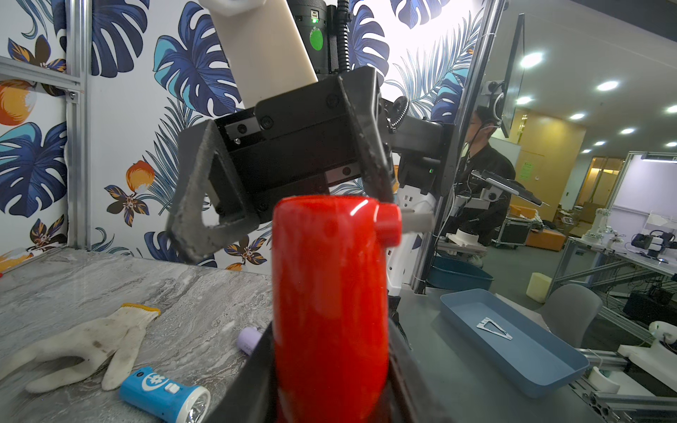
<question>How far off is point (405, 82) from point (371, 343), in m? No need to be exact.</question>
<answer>0.71 meters or so.</answer>
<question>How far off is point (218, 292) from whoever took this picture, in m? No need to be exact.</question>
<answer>Close to 0.57 meters.</answer>
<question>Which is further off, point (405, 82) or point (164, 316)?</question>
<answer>Point (405, 82), by depth.</answer>
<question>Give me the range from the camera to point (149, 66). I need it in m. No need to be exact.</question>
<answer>Depth: 0.62 meters.</answer>
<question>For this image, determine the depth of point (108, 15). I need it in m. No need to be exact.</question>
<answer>It's roughly 0.59 meters from the lens.</answer>
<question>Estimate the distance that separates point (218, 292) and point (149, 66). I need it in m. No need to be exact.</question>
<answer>0.58 meters</answer>
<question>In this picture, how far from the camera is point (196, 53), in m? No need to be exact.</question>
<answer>0.62 meters, roughly.</answer>
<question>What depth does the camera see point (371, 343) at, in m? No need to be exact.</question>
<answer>It's about 0.06 meters away.</answer>
